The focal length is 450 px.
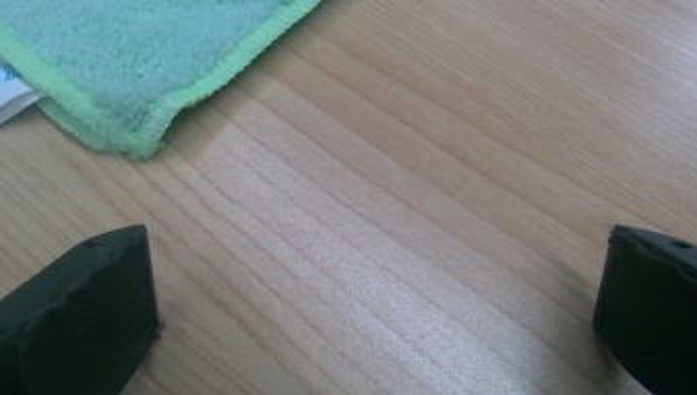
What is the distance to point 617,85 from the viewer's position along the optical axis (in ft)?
0.42

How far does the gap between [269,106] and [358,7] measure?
0.05 metres

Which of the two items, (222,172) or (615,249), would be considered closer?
(615,249)

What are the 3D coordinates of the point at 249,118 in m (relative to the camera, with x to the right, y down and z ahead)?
(-0.027, -0.021, 0.120)

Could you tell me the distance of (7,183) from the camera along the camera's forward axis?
0.11 m

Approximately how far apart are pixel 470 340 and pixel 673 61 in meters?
0.11

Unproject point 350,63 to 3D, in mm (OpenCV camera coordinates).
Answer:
(0, -38, 130)

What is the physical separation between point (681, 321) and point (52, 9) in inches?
6.57

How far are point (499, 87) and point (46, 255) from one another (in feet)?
0.40

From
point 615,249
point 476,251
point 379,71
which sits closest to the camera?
point 615,249

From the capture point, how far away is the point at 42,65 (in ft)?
0.39

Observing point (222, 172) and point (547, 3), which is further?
point (547, 3)

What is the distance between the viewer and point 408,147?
0.383 feet

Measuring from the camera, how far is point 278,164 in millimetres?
113

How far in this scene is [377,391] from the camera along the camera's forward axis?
0.290 feet

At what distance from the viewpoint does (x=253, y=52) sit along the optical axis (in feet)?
0.41

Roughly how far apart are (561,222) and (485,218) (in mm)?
18

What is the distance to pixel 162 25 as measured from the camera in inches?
5.05

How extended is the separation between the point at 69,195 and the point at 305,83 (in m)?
0.07

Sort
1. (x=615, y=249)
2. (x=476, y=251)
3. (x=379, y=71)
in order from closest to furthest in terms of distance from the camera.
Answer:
(x=615, y=249)
(x=476, y=251)
(x=379, y=71)

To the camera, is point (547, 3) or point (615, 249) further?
point (547, 3)

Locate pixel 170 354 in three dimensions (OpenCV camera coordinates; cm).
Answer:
(-3.7, 3.3, 9.0)

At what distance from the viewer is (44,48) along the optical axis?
0.12 meters
